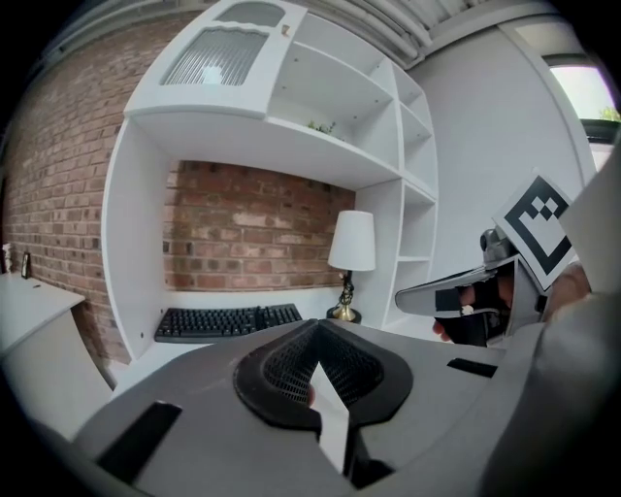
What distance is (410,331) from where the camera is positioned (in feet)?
1.367

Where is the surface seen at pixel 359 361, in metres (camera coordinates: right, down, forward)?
(0.024, 0.061, 0.065)

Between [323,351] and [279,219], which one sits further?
[279,219]

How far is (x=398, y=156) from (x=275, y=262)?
0.571m

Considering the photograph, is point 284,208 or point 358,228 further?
point 284,208

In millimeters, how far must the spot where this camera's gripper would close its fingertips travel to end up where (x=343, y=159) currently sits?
375

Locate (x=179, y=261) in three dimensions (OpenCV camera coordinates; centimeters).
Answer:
(-47.9, 5.3, 41.7)

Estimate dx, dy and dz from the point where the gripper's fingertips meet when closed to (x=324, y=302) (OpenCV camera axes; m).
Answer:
(0.036, 0.179, 0.480)

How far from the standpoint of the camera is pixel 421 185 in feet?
1.430

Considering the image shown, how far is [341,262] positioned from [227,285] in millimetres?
425

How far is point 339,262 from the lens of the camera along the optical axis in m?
0.424

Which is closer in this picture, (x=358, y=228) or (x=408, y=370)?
(x=408, y=370)

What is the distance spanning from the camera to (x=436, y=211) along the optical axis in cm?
51.1

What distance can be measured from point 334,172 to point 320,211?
0.664ft

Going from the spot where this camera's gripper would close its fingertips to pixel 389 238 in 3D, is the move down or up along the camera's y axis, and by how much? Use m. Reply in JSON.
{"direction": "up", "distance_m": 0.080}

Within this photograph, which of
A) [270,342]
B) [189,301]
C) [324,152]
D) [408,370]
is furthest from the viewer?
[189,301]

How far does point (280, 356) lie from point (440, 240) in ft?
3.515

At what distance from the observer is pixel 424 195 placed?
45.5 centimetres

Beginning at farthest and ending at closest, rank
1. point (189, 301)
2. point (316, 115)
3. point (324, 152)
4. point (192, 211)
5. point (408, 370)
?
point (316, 115)
point (192, 211)
point (189, 301)
point (324, 152)
point (408, 370)

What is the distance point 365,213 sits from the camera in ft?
1.351

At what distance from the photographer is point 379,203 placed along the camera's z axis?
0.472 metres

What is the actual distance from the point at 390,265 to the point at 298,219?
0.380 meters

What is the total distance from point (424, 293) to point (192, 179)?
66.3 centimetres

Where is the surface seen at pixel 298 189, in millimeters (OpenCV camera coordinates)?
(-63, -230, 566)

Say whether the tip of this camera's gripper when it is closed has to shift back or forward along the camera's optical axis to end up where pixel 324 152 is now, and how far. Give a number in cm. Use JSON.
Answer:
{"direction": "forward", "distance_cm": 21.5}

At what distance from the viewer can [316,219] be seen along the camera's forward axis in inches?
24.34

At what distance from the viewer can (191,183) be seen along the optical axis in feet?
1.318
